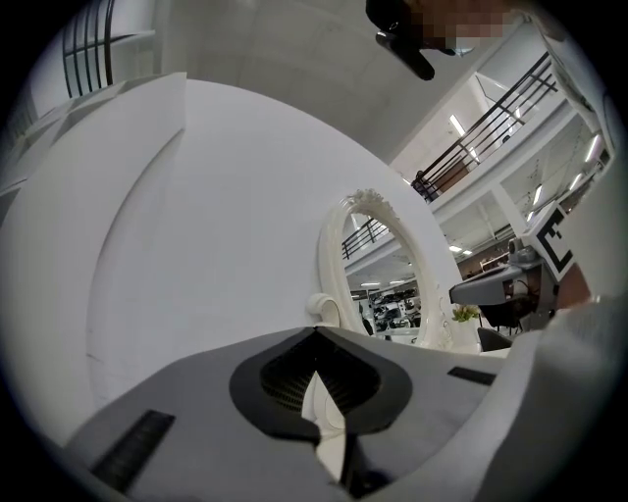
Of the spot at (227, 241) and the spot at (397, 199), the one in front from the camera's view is the spot at (227, 241).
In this image, the depth of the spot at (227, 337) is roughly 244 mm.
Of the spot at (338, 254) and the spot at (310, 319), the one sitting further away is the spot at (338, 254).
distance from the spot at (338, 254) to the spot at (227, 241) is roughly 285 mm
From where the picture was taken, the spot at (232, 279) is about 298 mm away.
The spot at (262, 264) appears at a camera distance of 345 mm.
Taking depth into account, the spot at (227, 337) and the spot at (262, 264) are 180 mm apart.
